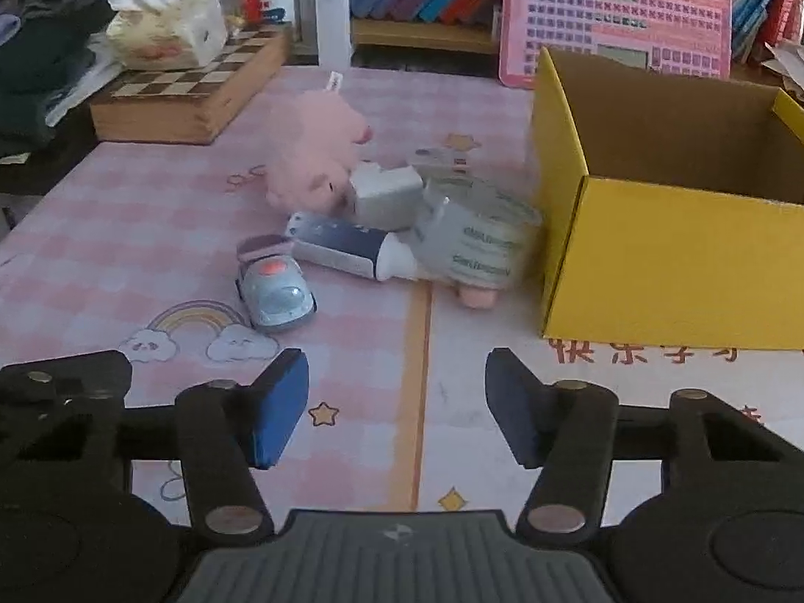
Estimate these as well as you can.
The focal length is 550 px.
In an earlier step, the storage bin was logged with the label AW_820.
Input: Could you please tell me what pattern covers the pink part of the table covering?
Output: It has a pink and white checked pattern.
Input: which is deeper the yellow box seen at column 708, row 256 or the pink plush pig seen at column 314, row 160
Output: the pink plush pig
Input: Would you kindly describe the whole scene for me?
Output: A black gripper reaches over a table with a pastel printed covering. A pink plush toy, a small toy vehicle, a tube and a roll of tape lie near an open yellow box. Behind them are a wooden box with a checkered top and some books on shelves.
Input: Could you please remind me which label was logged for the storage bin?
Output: The label was AW_820.
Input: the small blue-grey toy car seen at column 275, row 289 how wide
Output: 4.2 centimeters
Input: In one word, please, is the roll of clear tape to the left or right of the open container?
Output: Left
